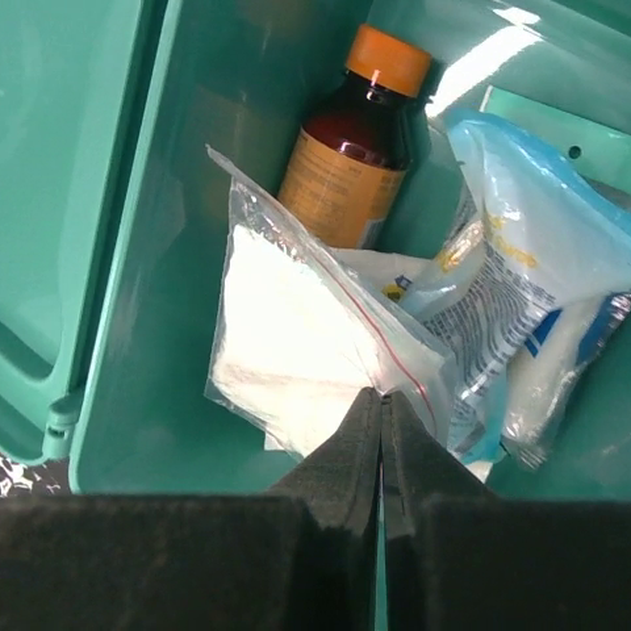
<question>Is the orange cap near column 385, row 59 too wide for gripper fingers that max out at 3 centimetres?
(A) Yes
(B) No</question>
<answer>(B)</answer>
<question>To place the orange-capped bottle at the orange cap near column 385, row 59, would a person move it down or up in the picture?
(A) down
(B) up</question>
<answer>(B)</answer>
